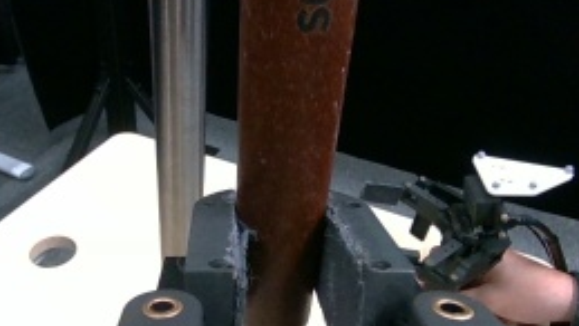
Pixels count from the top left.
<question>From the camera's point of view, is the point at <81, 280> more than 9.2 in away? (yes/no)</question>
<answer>yes</answer>
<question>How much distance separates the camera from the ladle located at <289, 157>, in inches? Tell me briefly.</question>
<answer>The ladle located at <289, 157> lies at roughly 3.4 in from the camera.</answer>
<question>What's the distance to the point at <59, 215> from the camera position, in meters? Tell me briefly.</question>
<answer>The z-distance from the camera to the point at <59, 215> is 0.546 m.</answer>
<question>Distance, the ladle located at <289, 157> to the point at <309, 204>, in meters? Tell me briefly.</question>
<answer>distance from the ladle located at <289, 157> to the point at <309, 204> is roughly 0.011 m</answer>
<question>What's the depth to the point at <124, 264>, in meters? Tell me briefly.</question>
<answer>In this image, the depth of the point at <124, 264> is roughly 0.496 m.</answer>
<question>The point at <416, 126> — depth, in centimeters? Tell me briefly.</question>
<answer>The z-distance from the camera to the point at <416, 126> is 130.6 cm.</answer>
